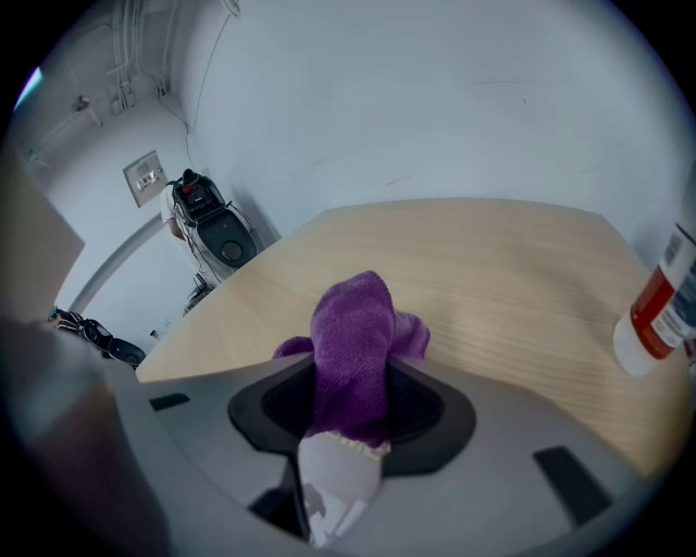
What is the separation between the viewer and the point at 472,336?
0.14m

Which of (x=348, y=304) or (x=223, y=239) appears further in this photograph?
(x=223, y=239)

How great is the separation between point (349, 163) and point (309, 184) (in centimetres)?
26.9

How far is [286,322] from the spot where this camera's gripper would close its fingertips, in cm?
16.3

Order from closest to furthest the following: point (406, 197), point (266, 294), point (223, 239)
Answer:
point (266, 294) < point (406, 197) < point (223, 239)

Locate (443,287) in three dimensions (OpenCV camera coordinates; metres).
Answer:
(0.118, 0.014, 0.197)

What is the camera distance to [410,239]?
1.024ft

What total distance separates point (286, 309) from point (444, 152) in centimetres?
56.6

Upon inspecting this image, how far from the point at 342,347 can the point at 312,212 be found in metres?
0.89

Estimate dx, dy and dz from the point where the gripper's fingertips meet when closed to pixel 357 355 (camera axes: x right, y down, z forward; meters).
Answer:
(0.010, -0.009, -0.019)

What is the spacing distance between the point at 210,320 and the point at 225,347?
15.1 centimetres

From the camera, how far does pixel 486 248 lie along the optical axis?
0.22m

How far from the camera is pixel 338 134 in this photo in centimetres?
50.7

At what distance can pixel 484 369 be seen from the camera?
0.11 m

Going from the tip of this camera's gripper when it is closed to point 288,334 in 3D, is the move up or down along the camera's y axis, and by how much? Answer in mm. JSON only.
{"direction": "down", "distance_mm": 29}

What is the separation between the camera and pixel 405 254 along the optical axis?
0.921 ft

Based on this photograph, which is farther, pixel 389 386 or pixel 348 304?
pixel 348 304

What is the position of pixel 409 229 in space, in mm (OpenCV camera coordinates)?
(128, -106, 347)

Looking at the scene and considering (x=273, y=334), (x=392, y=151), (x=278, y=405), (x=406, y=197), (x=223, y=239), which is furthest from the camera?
(x=223, y=239)

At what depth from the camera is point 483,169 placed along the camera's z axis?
1.082 feet

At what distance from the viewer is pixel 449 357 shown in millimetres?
132

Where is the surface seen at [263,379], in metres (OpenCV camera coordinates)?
(-0.040, 0.046, 0.062)

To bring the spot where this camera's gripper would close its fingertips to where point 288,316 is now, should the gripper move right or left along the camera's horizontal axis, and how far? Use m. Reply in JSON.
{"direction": "left", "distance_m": 0.093}

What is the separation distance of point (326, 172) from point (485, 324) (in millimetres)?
759

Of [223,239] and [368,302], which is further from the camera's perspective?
[223,239]

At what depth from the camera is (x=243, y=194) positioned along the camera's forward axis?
3.945 feet

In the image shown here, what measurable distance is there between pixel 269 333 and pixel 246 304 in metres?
0.14
